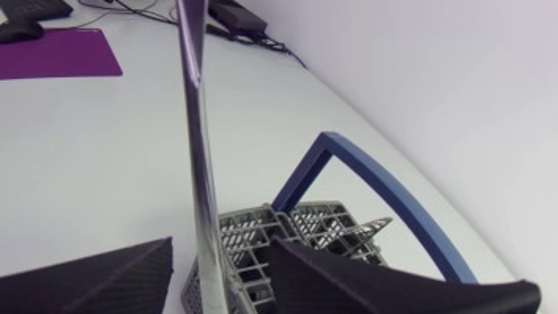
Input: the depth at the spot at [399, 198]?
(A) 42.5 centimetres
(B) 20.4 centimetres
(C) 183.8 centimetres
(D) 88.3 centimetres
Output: (B) 20.4 centimetres
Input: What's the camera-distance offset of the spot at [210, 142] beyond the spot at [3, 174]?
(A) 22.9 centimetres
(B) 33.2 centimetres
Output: (A) 22.9 centimetres
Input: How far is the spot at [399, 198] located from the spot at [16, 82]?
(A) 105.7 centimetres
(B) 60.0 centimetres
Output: (B) 60.0 centimetres
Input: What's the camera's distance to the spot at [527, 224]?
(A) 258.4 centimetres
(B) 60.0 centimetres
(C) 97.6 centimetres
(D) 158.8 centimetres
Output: (B) 60.0 centimetres
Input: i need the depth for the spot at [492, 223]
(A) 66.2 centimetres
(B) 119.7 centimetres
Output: (A) 66.2 centimetres
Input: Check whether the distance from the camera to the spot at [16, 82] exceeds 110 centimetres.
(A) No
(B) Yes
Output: (A) No
